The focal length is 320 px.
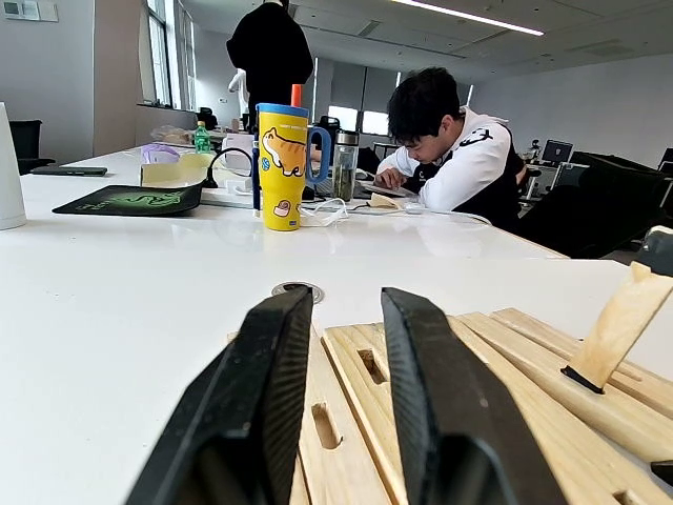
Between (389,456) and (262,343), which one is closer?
(262,343)

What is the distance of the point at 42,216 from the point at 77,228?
0.353 ft

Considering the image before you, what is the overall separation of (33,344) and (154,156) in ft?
3.34

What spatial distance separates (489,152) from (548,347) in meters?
0.80

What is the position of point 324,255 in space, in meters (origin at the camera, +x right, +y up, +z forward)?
(-0.030, 0.032, 0.495)

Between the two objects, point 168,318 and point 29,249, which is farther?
point 29,249

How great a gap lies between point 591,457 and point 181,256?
0.46m

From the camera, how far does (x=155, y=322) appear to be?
0.944 ft

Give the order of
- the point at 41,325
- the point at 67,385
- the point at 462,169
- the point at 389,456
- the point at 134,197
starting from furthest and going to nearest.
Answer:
the point at 462,169 > the point at 134,197 > the point at 41,325 > the point at 67,385 > the point at 389,456

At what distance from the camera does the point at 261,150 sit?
558 millimetres

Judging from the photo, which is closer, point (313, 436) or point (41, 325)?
point (313, 436)

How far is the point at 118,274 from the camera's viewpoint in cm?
36.6

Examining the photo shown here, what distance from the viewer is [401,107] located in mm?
937

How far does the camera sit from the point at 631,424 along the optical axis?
0.637 feet

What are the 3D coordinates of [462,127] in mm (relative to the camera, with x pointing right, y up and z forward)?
(366, 458, 987)

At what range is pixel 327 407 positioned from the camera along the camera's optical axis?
0.20 meters

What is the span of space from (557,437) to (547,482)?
17.8 centimetres

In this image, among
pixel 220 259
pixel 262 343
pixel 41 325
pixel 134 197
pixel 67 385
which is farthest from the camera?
pixel 134 197

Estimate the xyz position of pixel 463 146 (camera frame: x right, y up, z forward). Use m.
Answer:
(0.353, 0.381, 0.941)

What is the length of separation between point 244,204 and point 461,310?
0.54 m

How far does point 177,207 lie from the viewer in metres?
0.63

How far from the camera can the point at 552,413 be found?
0.20m

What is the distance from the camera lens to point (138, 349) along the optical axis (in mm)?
253
